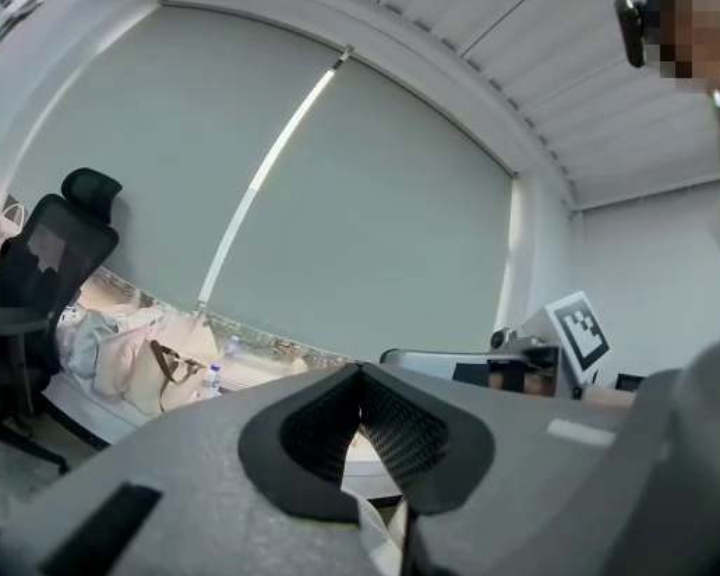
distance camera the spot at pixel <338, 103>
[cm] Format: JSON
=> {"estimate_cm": 92.8}
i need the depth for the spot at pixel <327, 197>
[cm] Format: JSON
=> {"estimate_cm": 93.3}
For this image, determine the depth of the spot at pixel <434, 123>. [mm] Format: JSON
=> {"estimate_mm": 1174}
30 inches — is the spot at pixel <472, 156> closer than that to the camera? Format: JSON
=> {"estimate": false}
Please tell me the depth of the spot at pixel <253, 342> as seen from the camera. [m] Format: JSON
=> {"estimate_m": 1.244}
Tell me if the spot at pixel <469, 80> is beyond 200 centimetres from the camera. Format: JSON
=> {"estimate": false}
